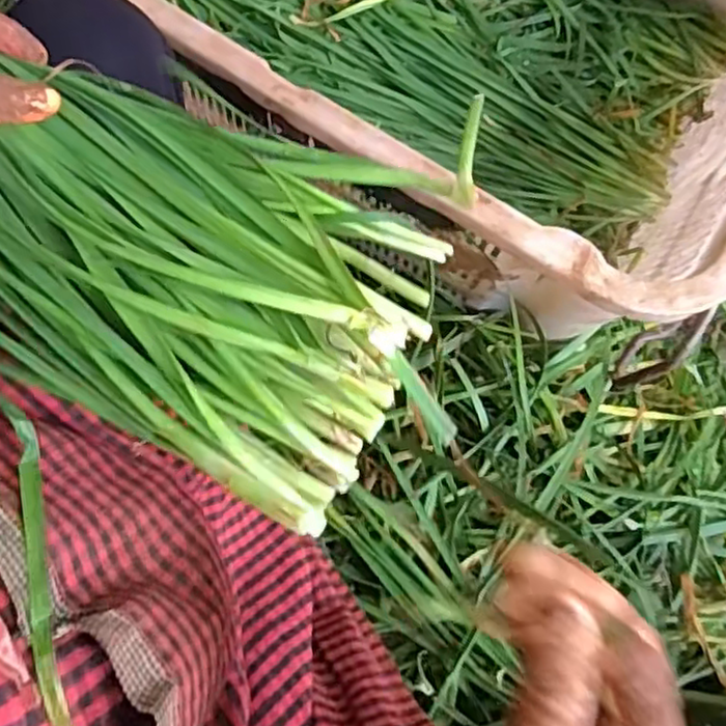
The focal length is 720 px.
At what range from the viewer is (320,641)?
20.51 inches

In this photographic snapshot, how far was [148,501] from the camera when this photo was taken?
0.380 meters

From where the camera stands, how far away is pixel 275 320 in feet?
0.900

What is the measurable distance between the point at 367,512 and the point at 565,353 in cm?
23.6

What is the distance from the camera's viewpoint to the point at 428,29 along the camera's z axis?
0.695 meters

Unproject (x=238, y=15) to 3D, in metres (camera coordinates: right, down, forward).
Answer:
(-0.127, -0.352, 0.670)

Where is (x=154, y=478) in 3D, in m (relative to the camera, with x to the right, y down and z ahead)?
(-0.114, 0.058, 0.394)

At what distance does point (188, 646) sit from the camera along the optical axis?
33.1 cm

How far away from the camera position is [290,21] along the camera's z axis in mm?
672

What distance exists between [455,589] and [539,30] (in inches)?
21.40

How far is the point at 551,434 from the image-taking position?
2.221ft

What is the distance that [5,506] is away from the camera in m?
0.311

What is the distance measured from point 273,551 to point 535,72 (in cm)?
52.5

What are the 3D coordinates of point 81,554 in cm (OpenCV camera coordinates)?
(-12.6, 8.1, 32.8)

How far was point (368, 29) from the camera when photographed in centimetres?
68.0
